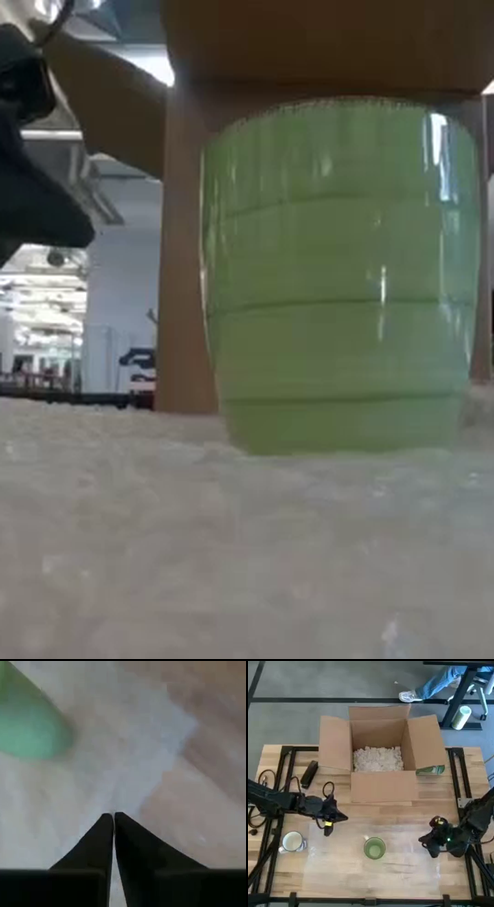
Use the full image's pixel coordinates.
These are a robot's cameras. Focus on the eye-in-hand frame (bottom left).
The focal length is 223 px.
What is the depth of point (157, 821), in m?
0.196
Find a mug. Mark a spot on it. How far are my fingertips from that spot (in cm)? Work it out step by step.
Where the fingertips would meet: at (115, 822), depth: about 10.9 cm
Mug: at (10, 719), depth: about 20.2 cm
Ahead = object depth - fingertip depth = 20.2 - 10.9 = 9.3 cm
Right of the fingertips: about -8.7 cm
Down from the fingertips: about -7.8 cm
Distance = sqrt(ahead^2 + right^2 + down^2) = sqrt(9.3^2 + (-8.7)^2 + (-7.8)^2) = 14.9 cm
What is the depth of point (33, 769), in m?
0.310
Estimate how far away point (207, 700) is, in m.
0.198
